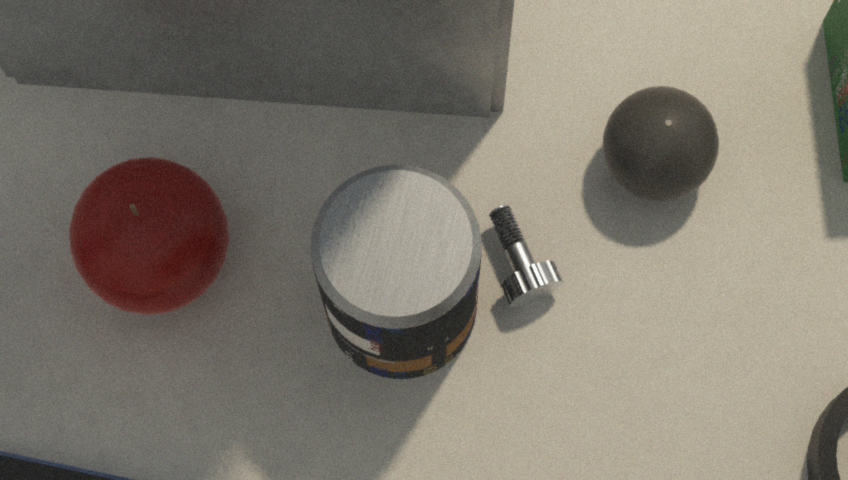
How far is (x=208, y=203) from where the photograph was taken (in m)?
0.74

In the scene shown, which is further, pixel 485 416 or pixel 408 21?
pixel 485 416

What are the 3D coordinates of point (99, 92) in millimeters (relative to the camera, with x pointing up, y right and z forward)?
(77, -168, 820)

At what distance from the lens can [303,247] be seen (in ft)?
2.61

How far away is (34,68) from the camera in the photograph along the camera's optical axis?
0.80 m

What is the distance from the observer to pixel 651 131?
75.2 cm

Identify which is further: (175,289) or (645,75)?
(645,75)

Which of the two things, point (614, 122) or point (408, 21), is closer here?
point (408, 21)

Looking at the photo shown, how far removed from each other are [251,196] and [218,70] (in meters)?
0.07

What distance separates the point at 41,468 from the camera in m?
0.75

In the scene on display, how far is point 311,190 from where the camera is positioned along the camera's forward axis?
803 millimetres

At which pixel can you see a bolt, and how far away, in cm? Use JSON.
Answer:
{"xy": [523, 263], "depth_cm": 77.0}

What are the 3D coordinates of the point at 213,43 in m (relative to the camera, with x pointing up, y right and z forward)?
(0.093, -0.100, 0.752)

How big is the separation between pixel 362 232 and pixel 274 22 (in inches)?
4.47

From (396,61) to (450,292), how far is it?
0.452 feet

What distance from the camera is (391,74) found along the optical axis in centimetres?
77.0

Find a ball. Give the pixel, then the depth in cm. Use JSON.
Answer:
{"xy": [660, 143], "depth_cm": 75.0}

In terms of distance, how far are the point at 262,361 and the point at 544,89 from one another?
0.20m

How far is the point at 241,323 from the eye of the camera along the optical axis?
783 millimetres
